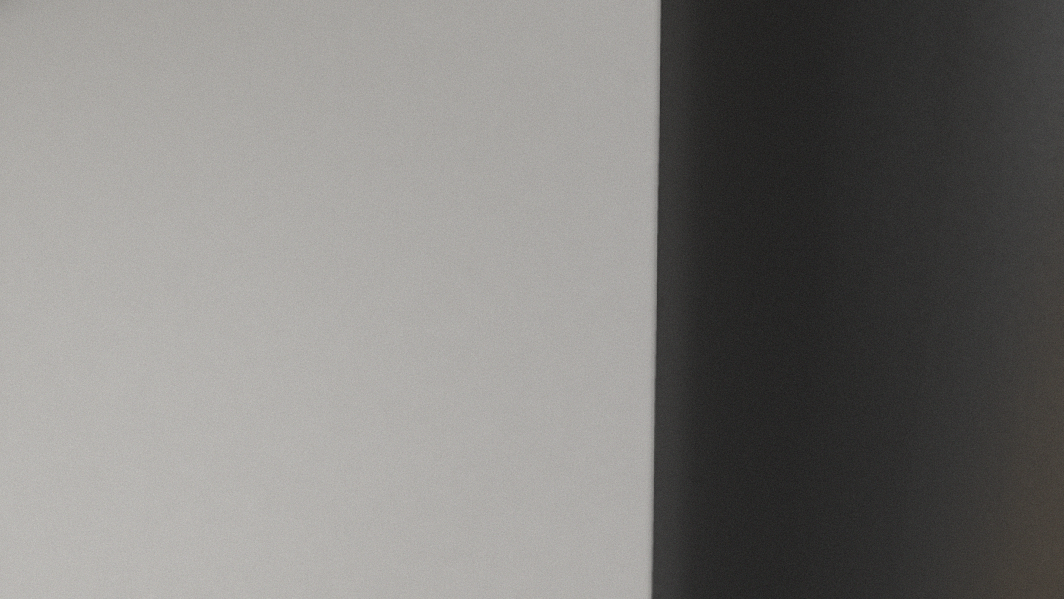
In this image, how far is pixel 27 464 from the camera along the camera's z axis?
2053 millimetres

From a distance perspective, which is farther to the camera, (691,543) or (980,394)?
(691,543)

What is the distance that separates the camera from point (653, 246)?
7.984 ft

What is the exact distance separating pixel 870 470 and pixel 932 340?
20 mm

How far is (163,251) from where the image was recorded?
2411mm

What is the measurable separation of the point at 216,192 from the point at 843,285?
7.877ft

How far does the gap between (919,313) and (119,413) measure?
2.02m

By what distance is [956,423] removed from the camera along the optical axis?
0.20 metres

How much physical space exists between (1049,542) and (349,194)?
235.4cm

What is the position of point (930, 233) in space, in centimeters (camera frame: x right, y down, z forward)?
(4.1, -0.7, 18.1)

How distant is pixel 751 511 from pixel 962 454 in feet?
0.09

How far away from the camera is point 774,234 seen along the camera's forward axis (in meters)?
0.19

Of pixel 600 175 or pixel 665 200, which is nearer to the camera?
pixel 665 200

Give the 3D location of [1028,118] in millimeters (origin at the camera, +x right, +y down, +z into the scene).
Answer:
(49, -18, 173)

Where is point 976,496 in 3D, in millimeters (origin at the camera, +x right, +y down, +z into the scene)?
(51, 23, 201)

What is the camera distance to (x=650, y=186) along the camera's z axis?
2.56 m

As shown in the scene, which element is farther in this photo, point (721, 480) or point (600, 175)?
point (600, 175)

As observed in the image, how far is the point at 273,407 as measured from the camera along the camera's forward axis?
7.025 ft

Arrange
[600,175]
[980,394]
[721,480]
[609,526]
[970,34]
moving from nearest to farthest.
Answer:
[970,34] < [980,394] < [721,480] < [609,526] < [600,175]

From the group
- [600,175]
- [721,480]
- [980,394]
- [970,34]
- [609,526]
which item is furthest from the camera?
[600,175]

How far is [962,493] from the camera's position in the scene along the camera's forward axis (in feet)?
0.66

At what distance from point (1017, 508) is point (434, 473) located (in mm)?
1862

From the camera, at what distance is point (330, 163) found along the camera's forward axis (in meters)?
2.60
